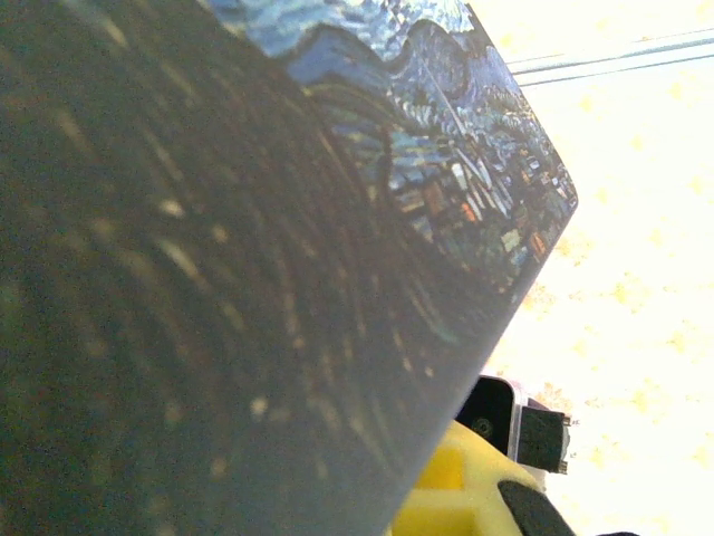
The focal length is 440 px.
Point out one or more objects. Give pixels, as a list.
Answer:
- painted lid [280, 269]

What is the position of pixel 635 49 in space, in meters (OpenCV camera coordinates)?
(0.407, -0.314, 0.623)

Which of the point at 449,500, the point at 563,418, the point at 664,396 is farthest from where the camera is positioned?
the point at 664,396

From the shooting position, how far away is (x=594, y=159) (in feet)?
2.081

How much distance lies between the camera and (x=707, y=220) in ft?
1.938

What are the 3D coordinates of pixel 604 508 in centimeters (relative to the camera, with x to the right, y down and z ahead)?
(32.0, 30.3, 55.0)

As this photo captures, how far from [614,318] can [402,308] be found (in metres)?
0.635

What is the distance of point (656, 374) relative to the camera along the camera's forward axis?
1.863 ft

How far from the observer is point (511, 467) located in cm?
6.7

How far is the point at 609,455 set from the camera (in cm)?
56.0

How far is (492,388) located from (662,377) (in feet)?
1.721

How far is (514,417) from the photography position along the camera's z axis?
0.175m

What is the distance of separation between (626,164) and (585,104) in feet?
0.360

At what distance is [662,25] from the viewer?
59.7 cm

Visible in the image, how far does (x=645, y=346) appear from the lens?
1.890 ft

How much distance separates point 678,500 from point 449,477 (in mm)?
663

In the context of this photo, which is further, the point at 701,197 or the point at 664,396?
the point at 701,197

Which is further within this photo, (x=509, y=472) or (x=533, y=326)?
(x=533, y=326)
